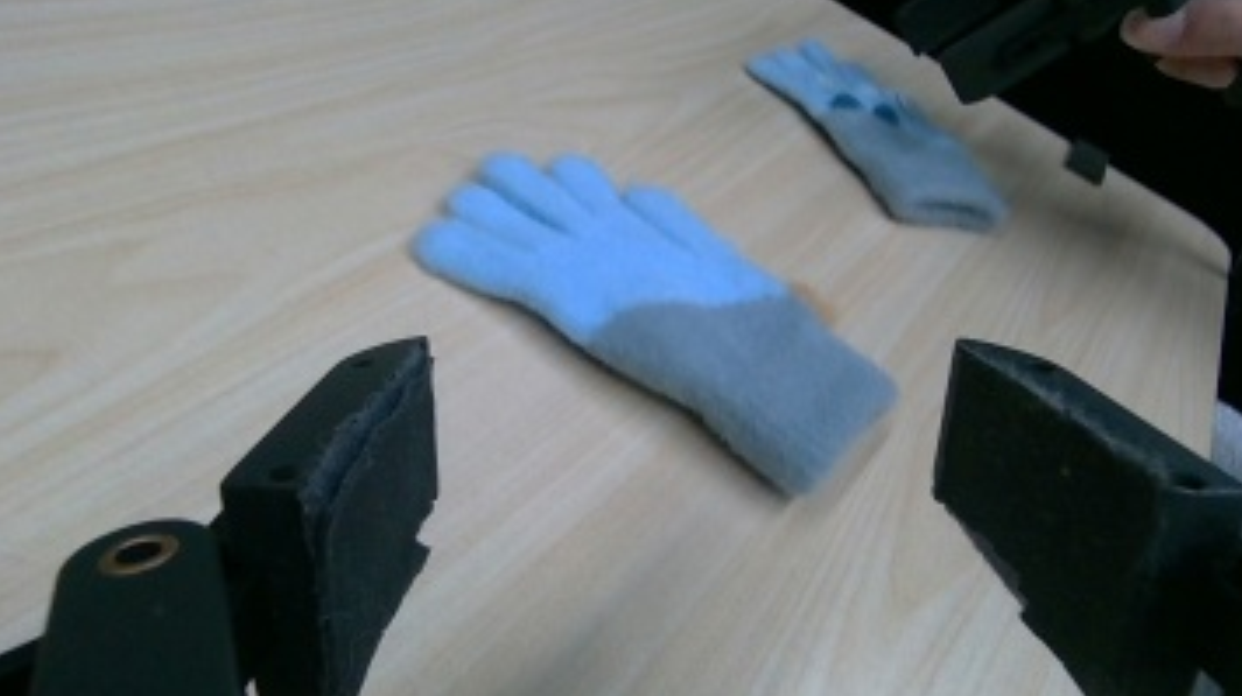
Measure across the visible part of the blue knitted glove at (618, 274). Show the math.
True size: about 13.0 cm
Opposite edges: (471, 183), (866, 429)
Apparent size = sqrt((866 - 471)^2 + (429 - 183)^2) = 465 px
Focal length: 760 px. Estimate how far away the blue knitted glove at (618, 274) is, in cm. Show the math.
Depth = focal length * true size / apparent size = 760 * 13.0 / 465 = 21.2 cm
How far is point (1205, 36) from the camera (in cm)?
26.8
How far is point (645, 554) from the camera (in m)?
0.164
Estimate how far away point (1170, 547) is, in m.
0.067
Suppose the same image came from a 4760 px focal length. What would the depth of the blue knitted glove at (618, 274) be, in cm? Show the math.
Depth = focal length * true size / apparent size = 4760 * 13.0 / 465 = 133.1 cm
